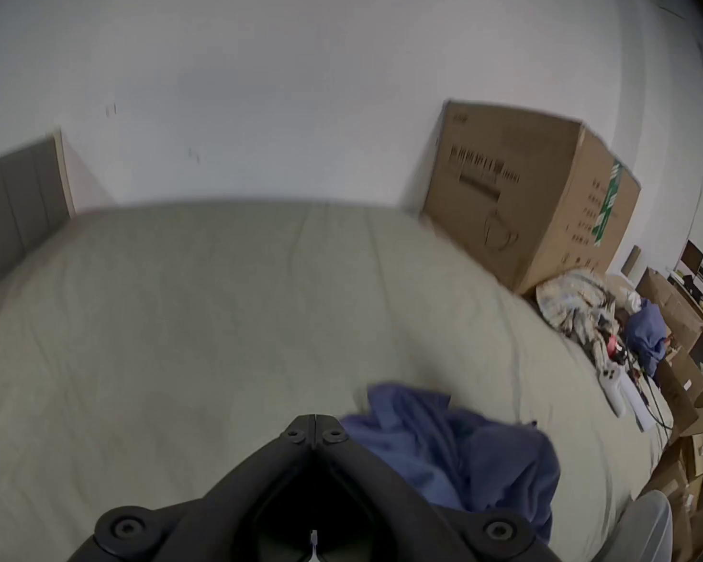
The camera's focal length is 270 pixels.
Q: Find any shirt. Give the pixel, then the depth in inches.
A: (452, 458), 9.3 inches
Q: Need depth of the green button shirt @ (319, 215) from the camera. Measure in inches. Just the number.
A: not in view
